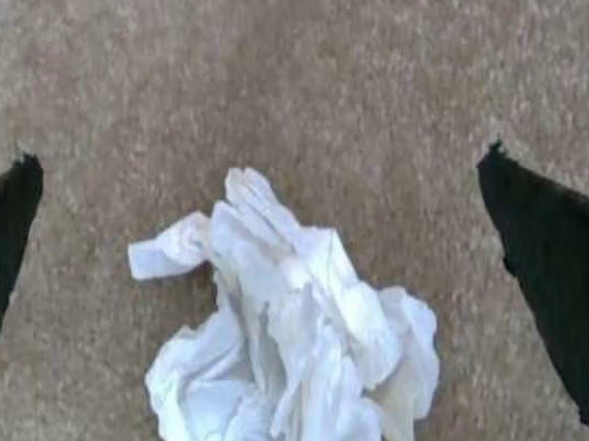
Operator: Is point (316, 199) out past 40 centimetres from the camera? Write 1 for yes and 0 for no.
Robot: 0
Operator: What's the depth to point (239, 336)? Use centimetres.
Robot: Approx. 17 centimetres.
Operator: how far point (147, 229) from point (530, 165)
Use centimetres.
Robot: Approx. 14 centimetres.
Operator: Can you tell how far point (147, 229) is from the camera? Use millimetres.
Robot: Approx. 184 millimetres.
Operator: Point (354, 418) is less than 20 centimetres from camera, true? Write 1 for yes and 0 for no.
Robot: 1
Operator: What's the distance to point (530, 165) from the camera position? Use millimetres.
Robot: Approx. 210 millimetres.
